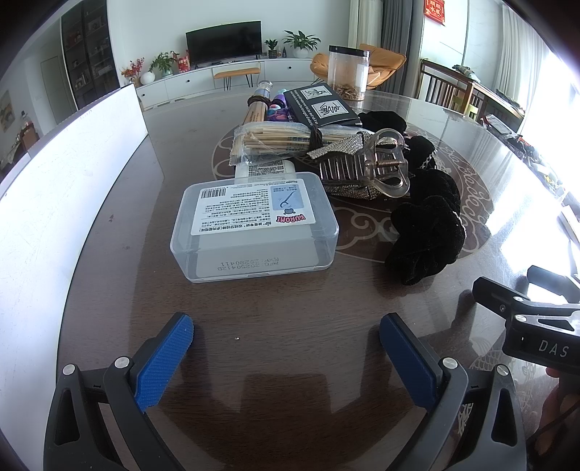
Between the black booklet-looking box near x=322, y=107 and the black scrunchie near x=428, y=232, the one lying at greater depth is the black booklet-looking box.
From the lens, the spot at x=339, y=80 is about 35.2 centimetres away.
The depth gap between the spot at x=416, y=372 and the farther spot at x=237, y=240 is 4.5 centimetres.
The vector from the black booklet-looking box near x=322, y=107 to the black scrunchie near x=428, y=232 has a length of 17.1 centimetres.
